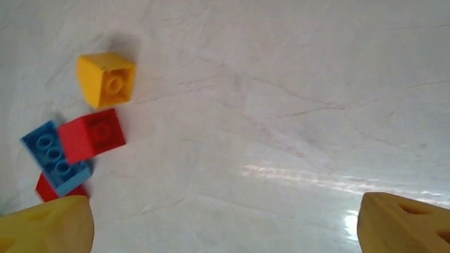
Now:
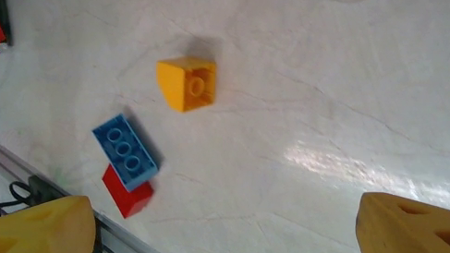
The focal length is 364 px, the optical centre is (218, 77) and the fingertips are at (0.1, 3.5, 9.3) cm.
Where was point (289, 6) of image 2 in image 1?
out of view
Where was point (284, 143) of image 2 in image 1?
[201, 122]
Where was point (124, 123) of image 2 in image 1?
[54, 129]
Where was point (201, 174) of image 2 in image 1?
[132, 169]
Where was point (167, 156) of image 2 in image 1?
[100, 157]
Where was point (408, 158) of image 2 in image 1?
[304, 115]
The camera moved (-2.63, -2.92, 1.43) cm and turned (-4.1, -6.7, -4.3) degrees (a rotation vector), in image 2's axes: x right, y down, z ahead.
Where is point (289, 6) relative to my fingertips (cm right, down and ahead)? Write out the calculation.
Match in image 1: out of view, so can't triangulate
Estimated depth ≈ 21.5 cm
Right of the camera = (x - centre x) · depth / focal length = (289 - 218) · 21.5 / 364 = 4.2 cm
Down from the camera = (y - centre y) · depth / focal length = (6 - 77) · 21.5 / 364 = -4.2 cm
From the fingertips = (right, down, depth) - fingertips = (4.2, -4.2, 21.5) - (0.1, 3.5, 9.3) = (4.1, -7.7, 12.2) cm
Between the fingers? no
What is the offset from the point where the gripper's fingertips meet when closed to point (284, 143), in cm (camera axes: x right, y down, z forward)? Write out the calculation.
Match in image 1: (201, 122)
Lens distortion: small
Corrected for the turn = (201, 122) rotated by (4.1, 6.7, 4.3) degrees = (241, 96)
Disparity in y = 96 - 143 = -47 px
Pixels from centre = 96 - 77 = 19 px
Depth = (focal length · move down - pixels from centre · move ahead) / disparity = (364 · (-2.92) - 19 · 1.43) / (-47) = (-1062.88 - 27.17) / (-47) = -1090.05 / (-47) = 23.2 cm
Right of the camera = (x - centre x) · depth / focal length = (284 - 218) · 23.2 / 364 = 4.2 cm
Down from the camera = (y - centre y) · depth / focal length = (143 - 77) · 23.2 / 364 = 4.2 cm
From the fingertips = (right, down, depth) - fingertips = (4.2, 4.2, 23.2) - (0.1, 3.5, 9.3) = (4.1, 0.7, 13.9) cm
Between the fingers? no
